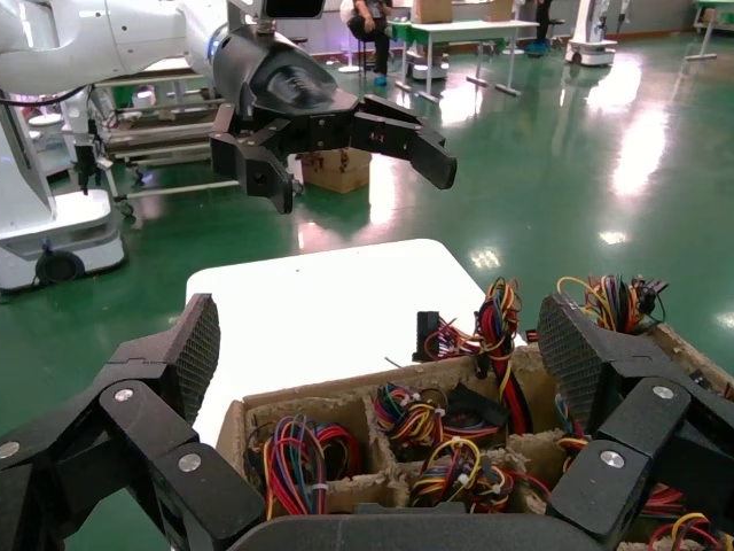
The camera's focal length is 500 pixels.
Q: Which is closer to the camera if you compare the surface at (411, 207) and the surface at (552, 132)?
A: surface at (411, 207)
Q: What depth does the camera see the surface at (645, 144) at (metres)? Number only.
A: 3.83
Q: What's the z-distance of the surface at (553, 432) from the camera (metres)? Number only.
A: 0.40
